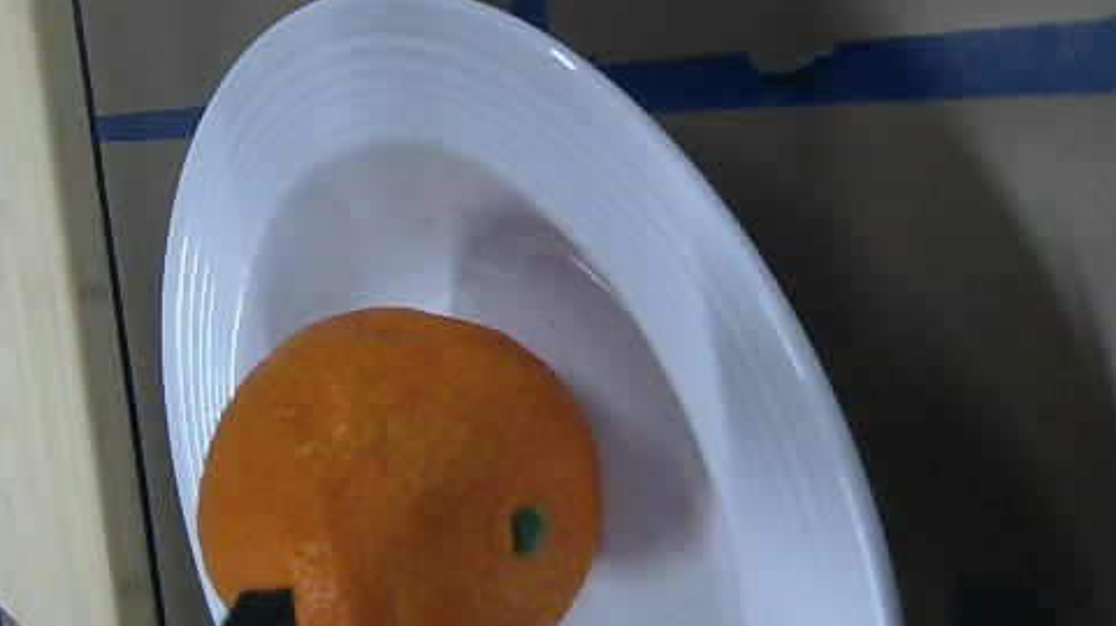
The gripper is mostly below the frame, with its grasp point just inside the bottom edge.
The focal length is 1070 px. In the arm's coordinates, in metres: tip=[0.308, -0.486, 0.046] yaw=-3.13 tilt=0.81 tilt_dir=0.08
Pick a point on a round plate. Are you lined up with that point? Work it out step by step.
Round plate: pixel (409, 149)
Spot straight below the gripper: (721, 559)
Error right in the picture: about -0.073 m
Error up in the picture: about 0.064 m
Picture right, in the arm's axes = (cos(yaw), sin(yaw)) = (cos(-3.13), sin(-3.13)) = (-1.000, -0.012)
Picture up, in the arm's axes = (-sin(yaw), cos(yaw)) = (0.012, -1.000)
Move = error right * picture right + error up * picture up = -0.073 * (-1.000, -0.012) + 0.064 * (0.012, -1.000) = (0.074, -0.063) m
Target = tip + move = (0.308, -0.486) + (0.074, -0.063) = (0.382, -0.549) m
Distance to move = sqrt(0.074^2 + (-0.063)^2) = 0.097 m
Lined up (within 0.02 m)? 0.097 >= 0.02, so no
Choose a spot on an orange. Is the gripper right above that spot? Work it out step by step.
Orange: pixel (400, 474)
Spot straight below the gripper: (721, 559)
Error right in the picture: about -0.040 m
Error up in the picture: about 0.013 m
Picture right, in the arm's axes = (cos(yaw), sin(yaw)) = (cos(-3.13), sin(-3.13)) = (-1.000, -0.012)
Picture up, in the arm's axes = (-sin(yaw), cos(yaw)) = (0.012, -1.000)
Move = error right * picture right + error up * picture up = -0.040 * (-1.000, -0.012) + 0.013 * (0.012, -1.000) = (0.040, -0.013) m
Target = tip + move = (0.308, -0.486) + (0.040, -0.013) = (0.348, -0.499) m
Distance to move = sqrt(0.040^2 + (-0.013)^2) = 0.042 m
Lined up (within 0.02 m)? 0.042 >= 0.02, so no
